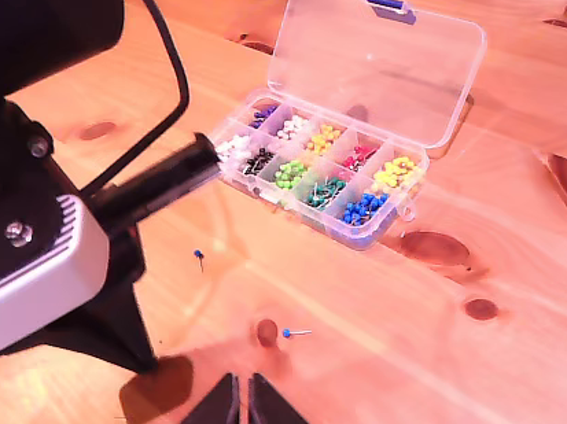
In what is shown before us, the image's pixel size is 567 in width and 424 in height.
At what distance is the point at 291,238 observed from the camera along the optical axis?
34.8 centimetres

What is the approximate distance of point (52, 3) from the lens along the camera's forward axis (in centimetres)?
16.8

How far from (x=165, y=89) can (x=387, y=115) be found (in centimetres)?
17.0

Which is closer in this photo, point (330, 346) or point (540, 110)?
point (330, 346)

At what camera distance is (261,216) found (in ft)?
1.193

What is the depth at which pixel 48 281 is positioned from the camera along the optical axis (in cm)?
16.2

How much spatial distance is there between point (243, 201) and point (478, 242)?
0.134 meters

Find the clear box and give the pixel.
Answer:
(327, 163)

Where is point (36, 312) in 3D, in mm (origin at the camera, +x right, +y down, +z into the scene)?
(-69, 28, 167)

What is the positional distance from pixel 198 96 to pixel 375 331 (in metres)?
0.228

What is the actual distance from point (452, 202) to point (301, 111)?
0.113 metres

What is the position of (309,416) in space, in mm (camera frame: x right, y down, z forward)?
(12, 94, 281)

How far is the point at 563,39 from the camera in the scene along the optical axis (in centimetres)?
39.5

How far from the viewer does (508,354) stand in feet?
0.918

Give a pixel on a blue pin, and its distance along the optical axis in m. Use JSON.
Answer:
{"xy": [287, 334], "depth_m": 0.309}

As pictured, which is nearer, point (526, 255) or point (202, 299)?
point (526, 255)

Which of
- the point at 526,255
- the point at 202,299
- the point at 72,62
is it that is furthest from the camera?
the point at 202,299

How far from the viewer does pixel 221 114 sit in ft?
1.406

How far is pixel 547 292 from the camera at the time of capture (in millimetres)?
295
